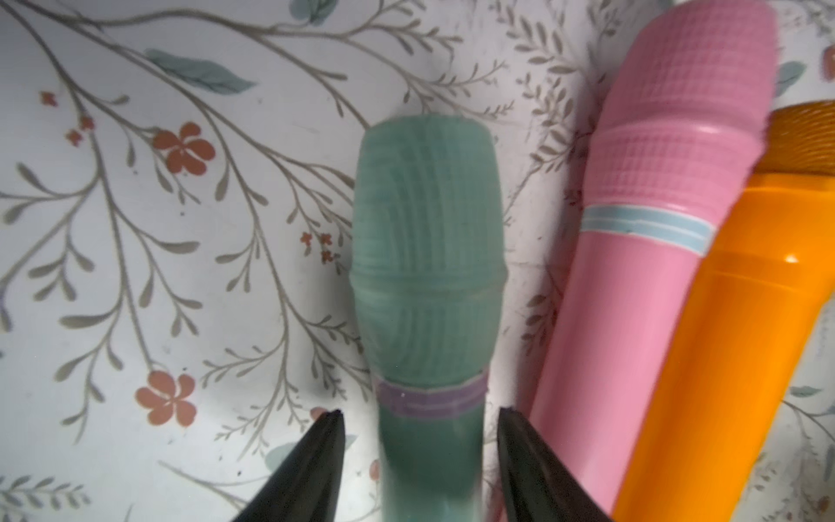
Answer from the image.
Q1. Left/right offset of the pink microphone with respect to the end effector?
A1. 0.078 m right.

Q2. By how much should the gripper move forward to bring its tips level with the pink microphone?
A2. 0.031 m.

